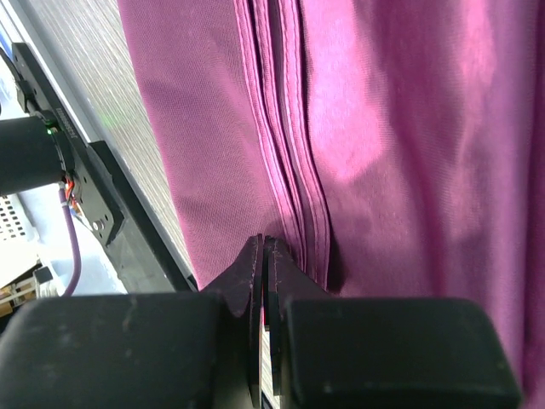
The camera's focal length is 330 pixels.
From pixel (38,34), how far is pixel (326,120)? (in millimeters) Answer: 298
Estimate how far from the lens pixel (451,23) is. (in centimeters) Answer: 8.1
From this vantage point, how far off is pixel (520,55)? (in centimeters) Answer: 7.5
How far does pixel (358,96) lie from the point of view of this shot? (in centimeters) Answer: 10.6
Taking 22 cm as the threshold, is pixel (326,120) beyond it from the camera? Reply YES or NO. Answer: NO.
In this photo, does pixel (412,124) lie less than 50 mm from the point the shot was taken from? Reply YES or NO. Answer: NO.
